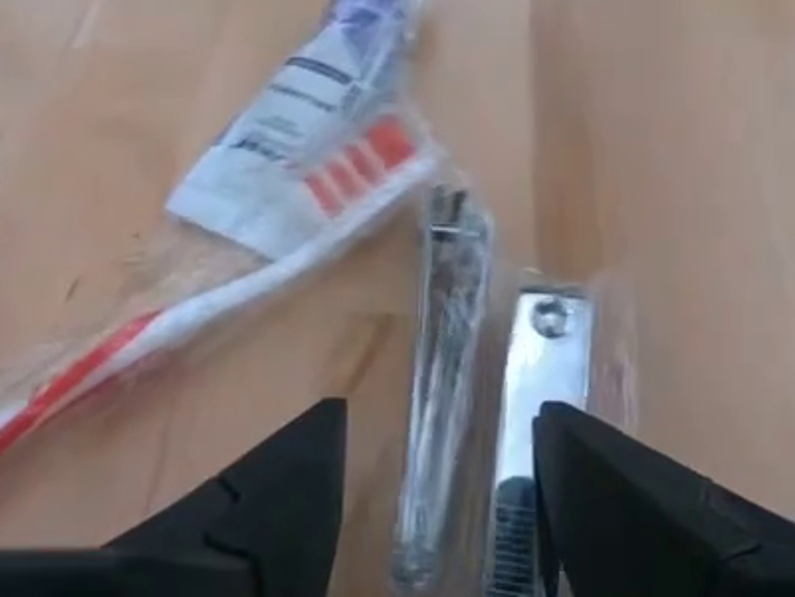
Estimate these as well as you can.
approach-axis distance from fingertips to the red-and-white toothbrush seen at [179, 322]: 3.6 cm
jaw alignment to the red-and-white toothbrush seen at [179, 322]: 5.8 cm left; 0.4 cm up
